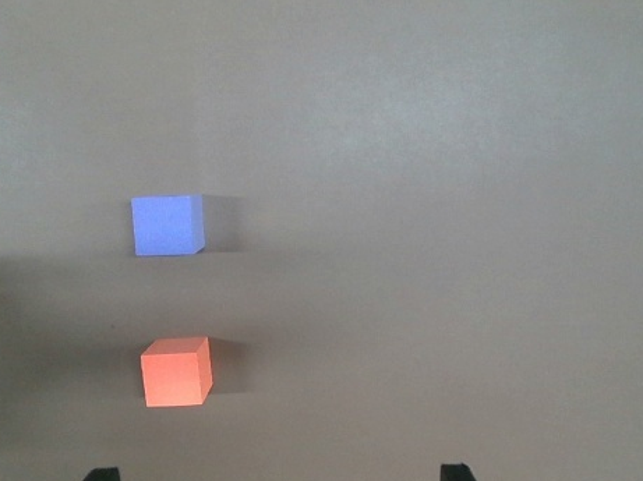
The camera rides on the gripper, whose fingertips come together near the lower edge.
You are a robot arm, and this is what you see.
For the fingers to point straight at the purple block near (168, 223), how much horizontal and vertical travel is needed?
Jog 13.8 centimetres to the left and 7.0 centimetres up.
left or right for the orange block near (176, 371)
Should be left.
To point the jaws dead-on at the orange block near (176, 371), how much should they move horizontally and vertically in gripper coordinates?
To line the gripper up with the orange block near (176, 371) in its own frame, it should move 13.7 centimetres to the left and 8.9 centimetres down.
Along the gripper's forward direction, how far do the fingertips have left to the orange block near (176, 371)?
Estimated 41.1 centimetres.
